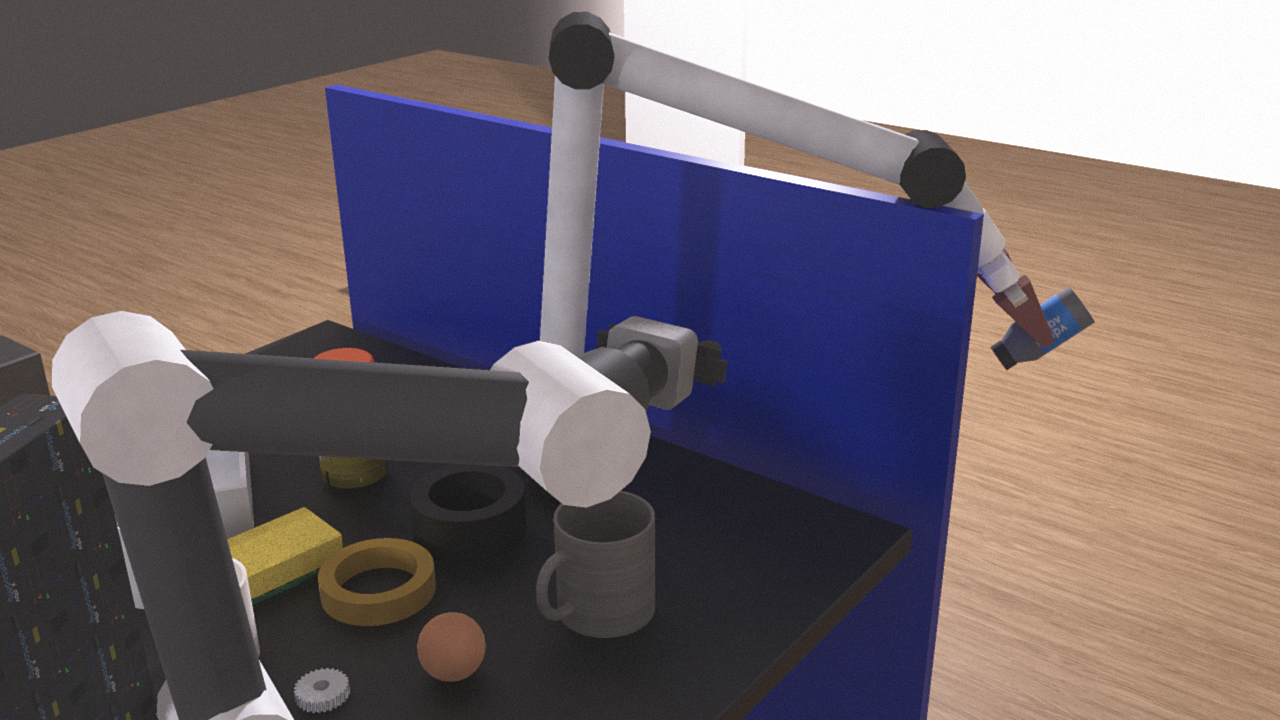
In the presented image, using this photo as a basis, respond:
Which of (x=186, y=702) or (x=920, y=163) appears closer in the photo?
(x=186, y=702)

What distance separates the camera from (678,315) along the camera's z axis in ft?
4.661

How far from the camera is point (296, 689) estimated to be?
3.391 ft

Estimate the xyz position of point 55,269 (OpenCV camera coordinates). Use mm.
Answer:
(-1894, -293, 4060)

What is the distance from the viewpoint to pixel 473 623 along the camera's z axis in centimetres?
104.9

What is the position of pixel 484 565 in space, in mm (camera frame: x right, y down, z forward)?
(-150, 198, 1210)

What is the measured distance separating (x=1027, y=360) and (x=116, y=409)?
91.2 centimetres

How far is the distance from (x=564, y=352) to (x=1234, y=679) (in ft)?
6.067

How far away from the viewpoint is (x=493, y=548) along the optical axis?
1.215 meters

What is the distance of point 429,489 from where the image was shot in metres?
1.246

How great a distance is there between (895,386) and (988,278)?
0.471 ft

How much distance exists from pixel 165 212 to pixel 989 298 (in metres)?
2.920

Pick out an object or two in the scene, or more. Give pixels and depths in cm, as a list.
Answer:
- mug (602, 571): 107.7 cm
- sponge (284, 552): 117.2 cm

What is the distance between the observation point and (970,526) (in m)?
2.641

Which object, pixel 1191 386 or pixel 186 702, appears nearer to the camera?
pixel 186 702

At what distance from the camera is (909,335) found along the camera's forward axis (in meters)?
1.243

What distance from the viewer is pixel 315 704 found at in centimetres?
102.1

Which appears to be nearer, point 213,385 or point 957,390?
point 213,385
